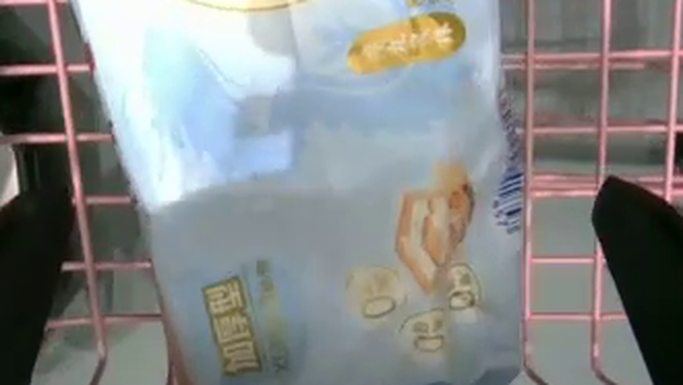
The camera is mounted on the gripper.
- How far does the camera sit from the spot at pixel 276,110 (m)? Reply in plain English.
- Seen from the camera, the spot at pixel 276,110 lies at a depth of 0.121 metres.
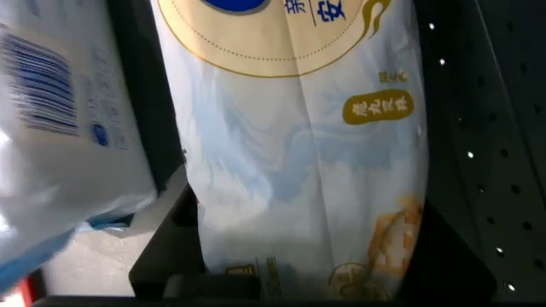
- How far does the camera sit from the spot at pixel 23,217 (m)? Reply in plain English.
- Seen from the camera, the spot at pixel 23,217 lies at a depth of 0.079 metres.
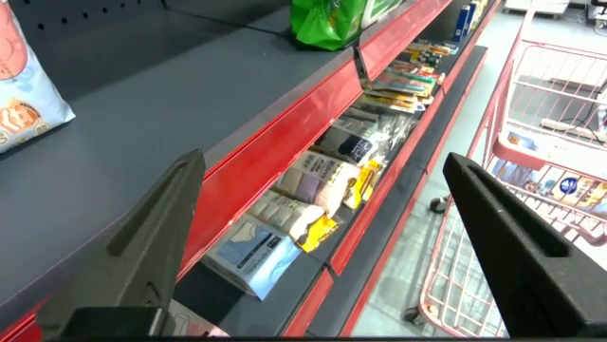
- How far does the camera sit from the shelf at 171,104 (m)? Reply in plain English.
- Seen from the camera, the shelf at 171,104 lies at a depth of 0.249 metres.
